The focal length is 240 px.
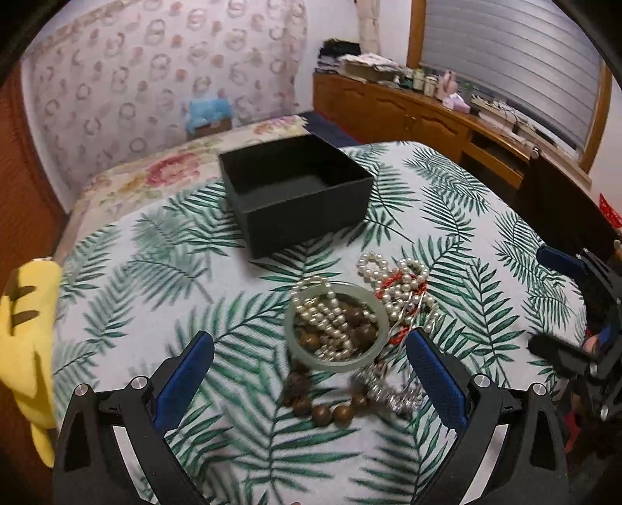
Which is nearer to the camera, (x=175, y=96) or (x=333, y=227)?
(x=333, y=227)

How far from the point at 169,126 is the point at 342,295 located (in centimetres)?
205.1

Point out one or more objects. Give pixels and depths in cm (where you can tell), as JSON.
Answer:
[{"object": "bangle", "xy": [336, 326]}, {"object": "black open box", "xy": [307, 218], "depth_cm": 21.1}, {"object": "silvery chain", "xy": [393, 392]}, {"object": "wooden cabinet", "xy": [404, 116], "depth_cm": 122.8}, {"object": "red cord", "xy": [389, 282]}, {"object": "leaf-print cloth", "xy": [447, 202], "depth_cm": 29.4}]

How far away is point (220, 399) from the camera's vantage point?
14.1 cm

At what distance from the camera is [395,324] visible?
6.87 inches

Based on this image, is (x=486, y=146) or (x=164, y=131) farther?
(x=164, y=131)

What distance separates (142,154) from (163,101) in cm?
46.4

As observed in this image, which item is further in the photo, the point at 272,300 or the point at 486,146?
the point at 486,146

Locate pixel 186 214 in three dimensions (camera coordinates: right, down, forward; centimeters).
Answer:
(-15.3, -6.1, 26.1)

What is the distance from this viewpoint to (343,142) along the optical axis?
1.043 metres

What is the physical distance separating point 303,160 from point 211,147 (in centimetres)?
97.6

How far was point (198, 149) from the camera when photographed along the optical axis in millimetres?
1010

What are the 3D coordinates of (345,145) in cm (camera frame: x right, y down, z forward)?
(16.5, -56.8, 103.1)

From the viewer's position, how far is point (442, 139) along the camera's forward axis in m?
1.084

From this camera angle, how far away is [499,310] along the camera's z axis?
0.614 feet

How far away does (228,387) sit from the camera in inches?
5.81

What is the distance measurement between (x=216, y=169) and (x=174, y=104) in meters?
1.182

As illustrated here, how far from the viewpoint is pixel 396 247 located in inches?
9.26
